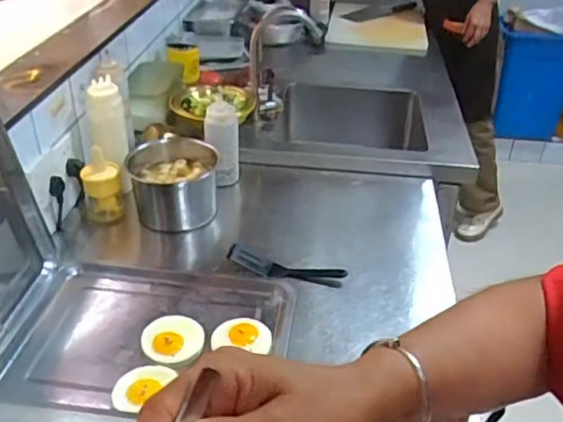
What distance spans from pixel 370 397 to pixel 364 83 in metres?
1.398

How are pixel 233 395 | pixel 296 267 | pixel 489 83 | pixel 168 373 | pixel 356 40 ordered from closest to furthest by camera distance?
pixel 233 395, pixel 168 373, pixel 296 267, pixel 356 40, pixel 489 83

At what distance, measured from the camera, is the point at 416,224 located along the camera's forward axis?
113.4cm

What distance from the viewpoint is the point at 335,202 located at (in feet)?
3.881

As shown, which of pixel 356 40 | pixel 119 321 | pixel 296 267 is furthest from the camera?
pixel 356 40

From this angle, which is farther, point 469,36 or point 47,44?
point 469,36

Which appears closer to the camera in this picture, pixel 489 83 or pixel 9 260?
pixel 9 260

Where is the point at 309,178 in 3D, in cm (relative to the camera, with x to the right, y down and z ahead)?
(5.9, -6.9, 124.7)

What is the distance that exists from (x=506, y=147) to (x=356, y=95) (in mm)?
1403

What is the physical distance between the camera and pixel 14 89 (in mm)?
1033

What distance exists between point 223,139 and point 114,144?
0.215 metres

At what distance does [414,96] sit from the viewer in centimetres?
161.0

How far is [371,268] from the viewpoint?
3.274 ft

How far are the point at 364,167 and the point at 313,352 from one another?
1.716 feet

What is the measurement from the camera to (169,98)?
4.415 feet

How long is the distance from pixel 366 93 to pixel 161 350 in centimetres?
99.2

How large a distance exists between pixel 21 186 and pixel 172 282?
271mm

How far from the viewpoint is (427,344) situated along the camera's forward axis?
36.0 cm

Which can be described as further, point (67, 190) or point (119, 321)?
point (67, 190)

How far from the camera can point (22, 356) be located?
2.726ft

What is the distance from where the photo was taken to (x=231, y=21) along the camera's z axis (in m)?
1.780

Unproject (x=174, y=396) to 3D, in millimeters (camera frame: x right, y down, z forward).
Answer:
(-46, 79, 256)

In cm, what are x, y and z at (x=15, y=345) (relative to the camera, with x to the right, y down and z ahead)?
(-37.9, 19.2, 85.5)
